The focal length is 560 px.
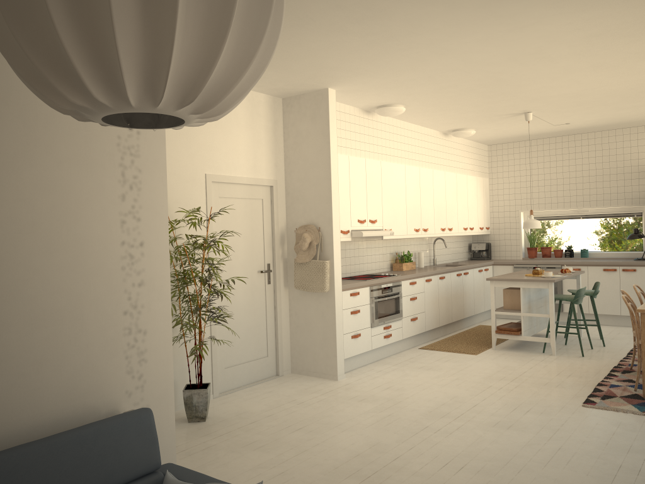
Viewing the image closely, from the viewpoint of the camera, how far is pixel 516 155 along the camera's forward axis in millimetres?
9344

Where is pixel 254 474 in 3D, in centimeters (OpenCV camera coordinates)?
(-41, 144, 341)

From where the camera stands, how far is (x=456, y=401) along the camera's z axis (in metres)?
4.75

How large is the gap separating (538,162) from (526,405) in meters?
5.56

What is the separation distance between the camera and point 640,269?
307 inches

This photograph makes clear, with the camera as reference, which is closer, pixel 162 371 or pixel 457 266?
pixel 162 371

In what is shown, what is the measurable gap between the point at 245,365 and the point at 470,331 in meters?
3.77

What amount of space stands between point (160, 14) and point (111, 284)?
1.72 metres

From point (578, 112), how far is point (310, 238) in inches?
158

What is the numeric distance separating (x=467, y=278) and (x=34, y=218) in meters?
6.95

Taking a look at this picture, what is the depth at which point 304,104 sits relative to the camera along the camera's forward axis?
5707mm

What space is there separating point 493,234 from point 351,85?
5.13 m

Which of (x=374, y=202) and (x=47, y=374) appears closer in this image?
(x=47, y=374)

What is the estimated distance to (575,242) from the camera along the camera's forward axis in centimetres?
897

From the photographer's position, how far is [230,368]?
5261 millimetres

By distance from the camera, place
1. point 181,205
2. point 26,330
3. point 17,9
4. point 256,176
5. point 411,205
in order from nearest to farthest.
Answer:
point 17,9
point 26,330
point 181,205
point 256,176
point 411,205

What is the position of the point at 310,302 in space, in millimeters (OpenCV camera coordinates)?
(-126, 665, 5726)

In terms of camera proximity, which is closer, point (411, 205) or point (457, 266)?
point (411, 205)

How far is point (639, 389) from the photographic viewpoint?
4859 millimetres

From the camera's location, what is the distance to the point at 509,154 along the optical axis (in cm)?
941

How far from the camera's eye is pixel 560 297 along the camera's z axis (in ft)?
21.1

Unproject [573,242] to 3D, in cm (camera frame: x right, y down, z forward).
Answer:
(404, 7, 899)

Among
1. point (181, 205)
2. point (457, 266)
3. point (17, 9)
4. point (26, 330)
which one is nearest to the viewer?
point (17, 9)
